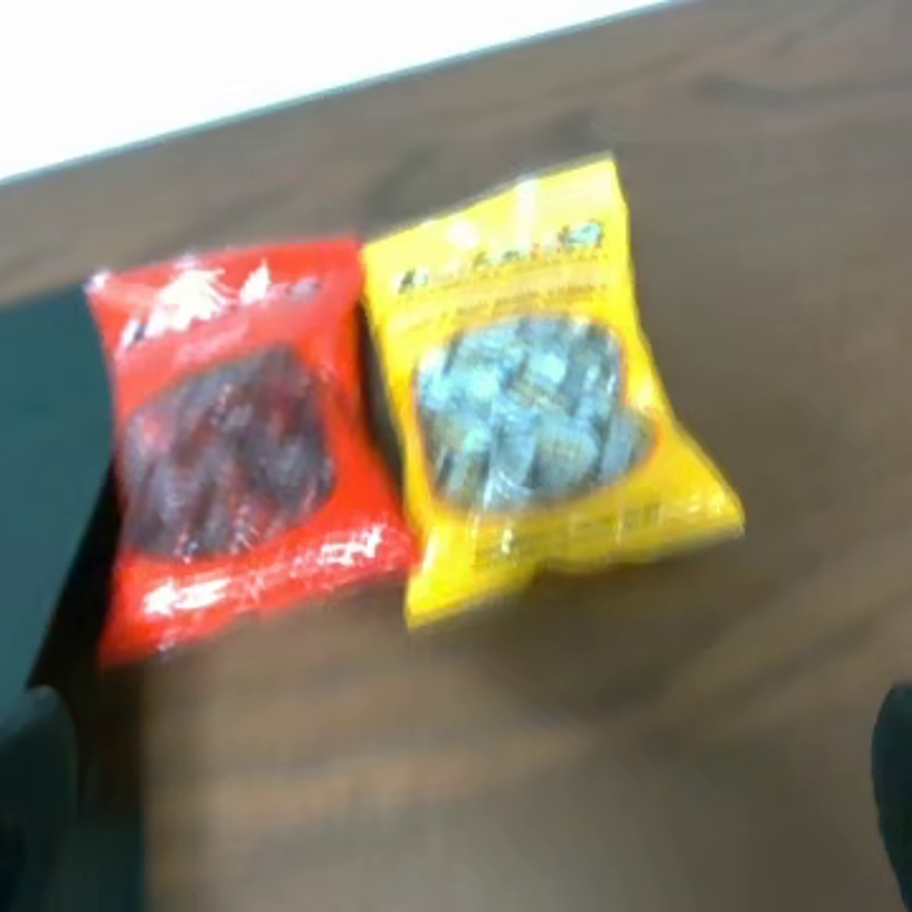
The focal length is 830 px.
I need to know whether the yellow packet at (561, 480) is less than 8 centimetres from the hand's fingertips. no
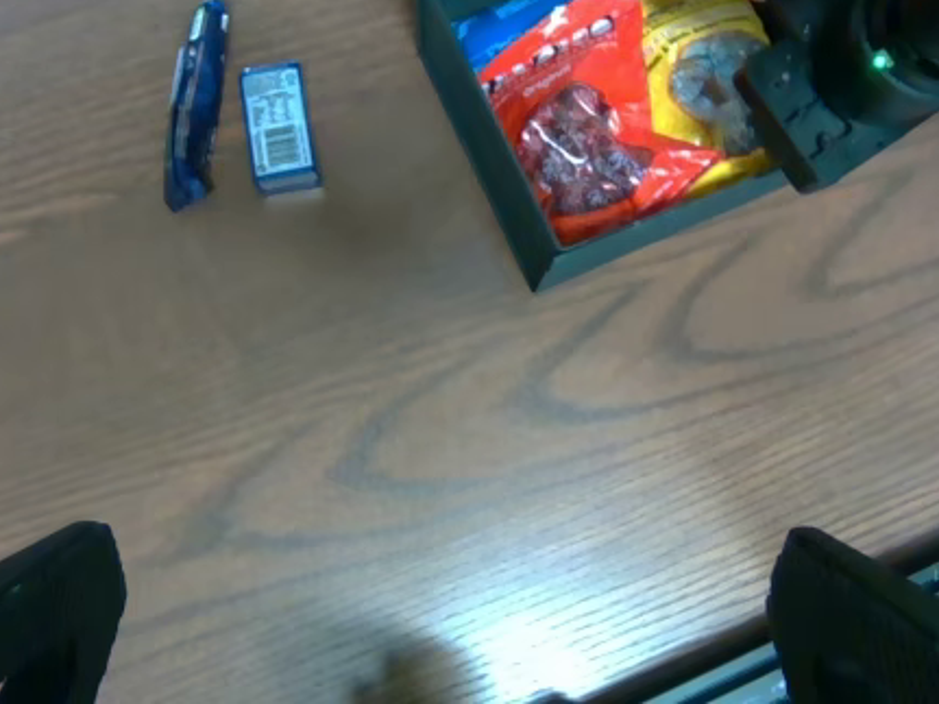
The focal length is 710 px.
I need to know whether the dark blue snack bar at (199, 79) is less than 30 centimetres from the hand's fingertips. no
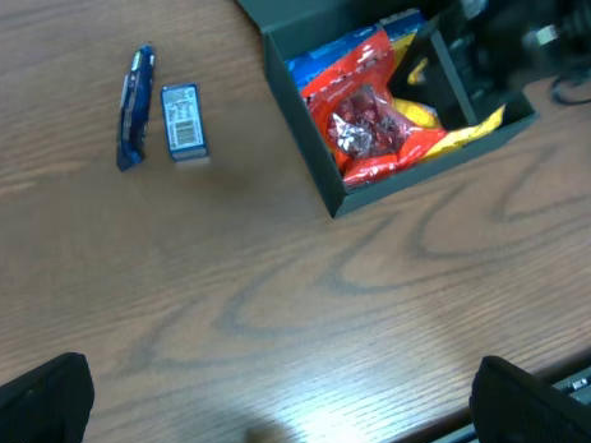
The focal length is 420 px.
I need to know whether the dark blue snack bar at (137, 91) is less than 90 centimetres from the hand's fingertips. yes
